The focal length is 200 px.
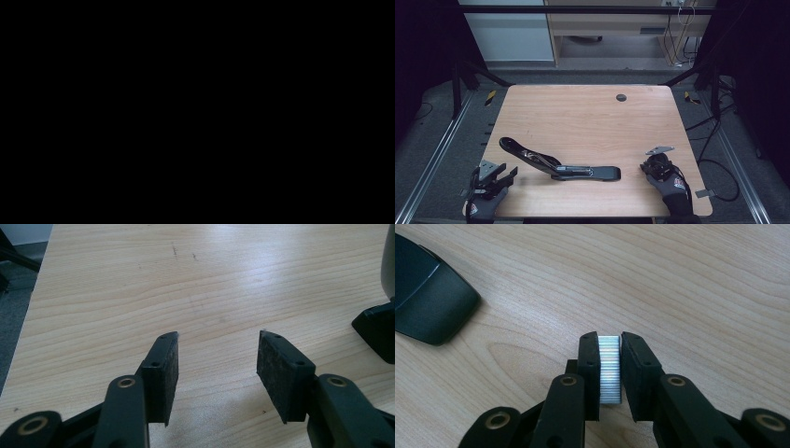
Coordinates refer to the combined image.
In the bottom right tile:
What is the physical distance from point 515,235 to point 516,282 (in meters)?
0.039

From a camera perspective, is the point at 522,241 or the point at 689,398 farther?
the point at 522,241

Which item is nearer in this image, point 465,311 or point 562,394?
point 562,394

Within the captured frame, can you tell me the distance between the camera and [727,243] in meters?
0.141

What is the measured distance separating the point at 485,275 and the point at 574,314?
6.7 centimetres

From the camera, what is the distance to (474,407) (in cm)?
11.0

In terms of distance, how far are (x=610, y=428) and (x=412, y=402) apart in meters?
0.110

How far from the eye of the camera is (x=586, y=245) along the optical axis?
142 millimetres

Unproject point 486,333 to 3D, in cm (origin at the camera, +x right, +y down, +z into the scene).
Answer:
(-6.4, -0.1, 12.3)

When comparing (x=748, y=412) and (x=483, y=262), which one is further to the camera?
(x=483, y=262)

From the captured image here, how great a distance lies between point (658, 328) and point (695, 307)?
0.028m

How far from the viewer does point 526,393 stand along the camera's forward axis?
0.112 meters

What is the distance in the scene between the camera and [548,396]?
6.2 cm

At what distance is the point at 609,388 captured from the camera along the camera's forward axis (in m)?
0.090

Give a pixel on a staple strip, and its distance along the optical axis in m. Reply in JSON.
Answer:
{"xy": [609, 368], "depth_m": 0.093}

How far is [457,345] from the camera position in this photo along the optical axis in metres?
0.121

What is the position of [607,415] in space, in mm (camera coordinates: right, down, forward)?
(8, 43, 109)

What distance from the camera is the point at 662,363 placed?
0.116 m
